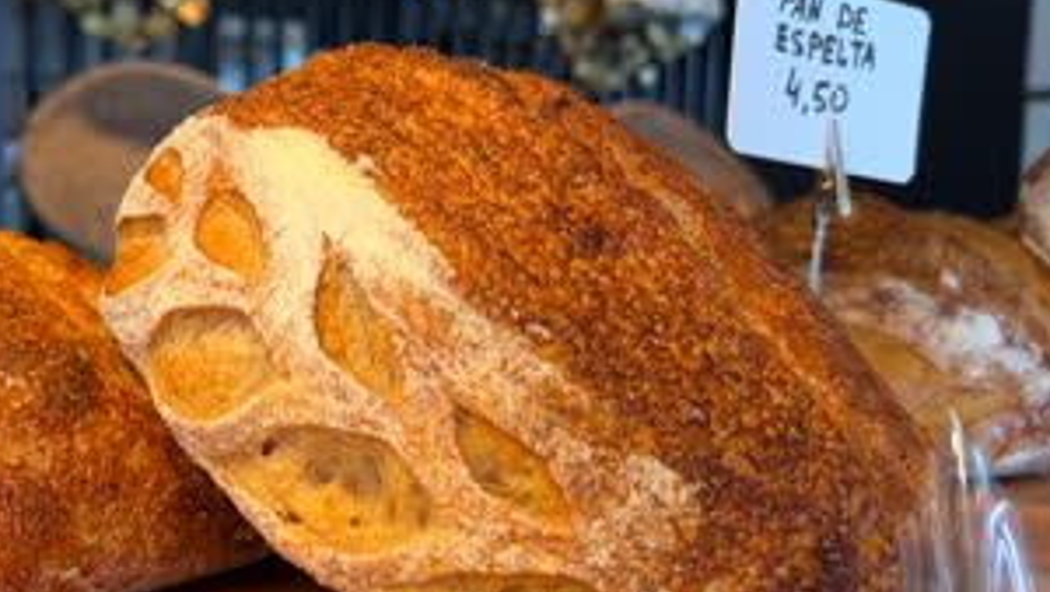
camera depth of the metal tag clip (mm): 818
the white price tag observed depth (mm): 793
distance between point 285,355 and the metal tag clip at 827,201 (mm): 286
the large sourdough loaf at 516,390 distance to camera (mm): 611
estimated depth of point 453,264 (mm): 620
